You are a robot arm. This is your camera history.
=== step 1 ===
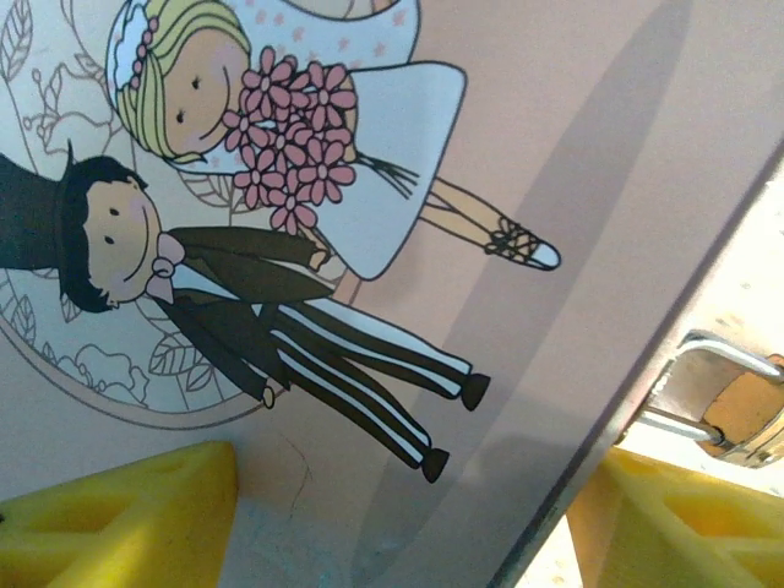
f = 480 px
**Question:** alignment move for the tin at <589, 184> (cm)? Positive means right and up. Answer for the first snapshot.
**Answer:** [+2.7, +5.6]

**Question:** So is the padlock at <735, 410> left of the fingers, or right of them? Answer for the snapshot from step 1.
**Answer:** right

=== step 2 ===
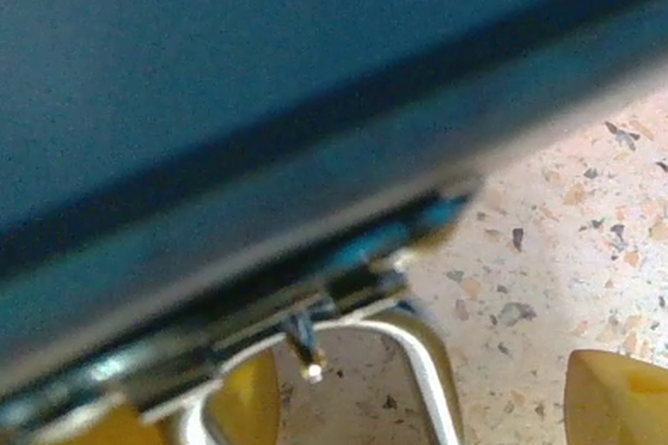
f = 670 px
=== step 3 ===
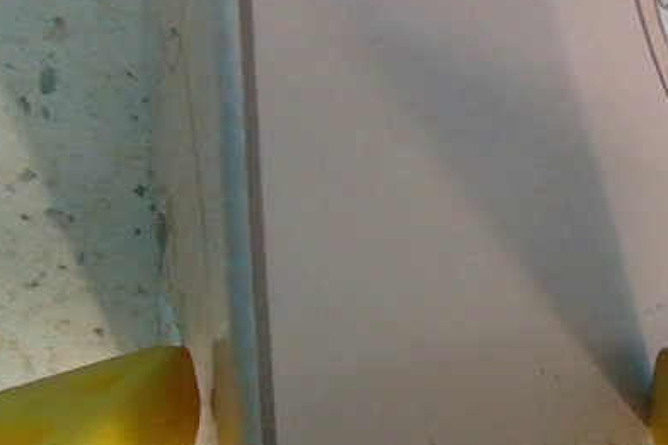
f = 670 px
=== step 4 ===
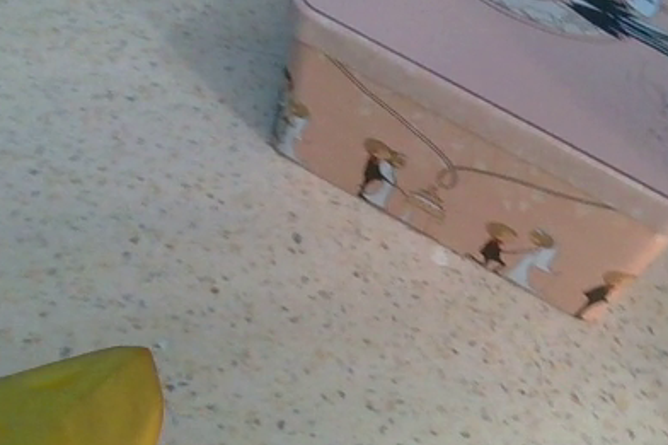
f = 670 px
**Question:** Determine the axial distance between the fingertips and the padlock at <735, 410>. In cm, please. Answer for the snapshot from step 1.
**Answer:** 3.6

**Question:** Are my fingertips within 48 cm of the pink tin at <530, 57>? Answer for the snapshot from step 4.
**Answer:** Yes

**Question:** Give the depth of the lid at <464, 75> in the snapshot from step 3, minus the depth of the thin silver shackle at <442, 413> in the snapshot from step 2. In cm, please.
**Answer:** 2.4

